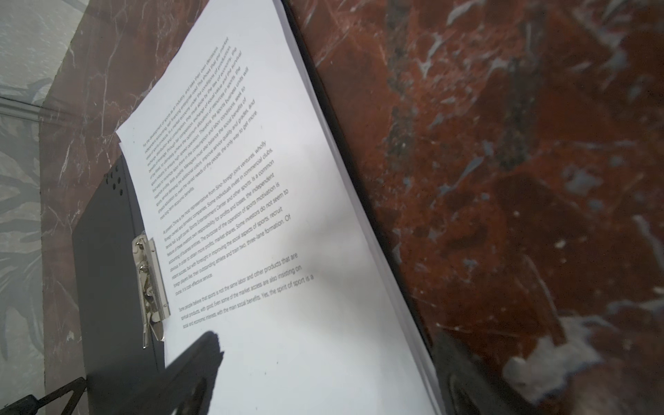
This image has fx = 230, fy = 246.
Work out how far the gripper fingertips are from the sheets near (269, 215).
74 mm

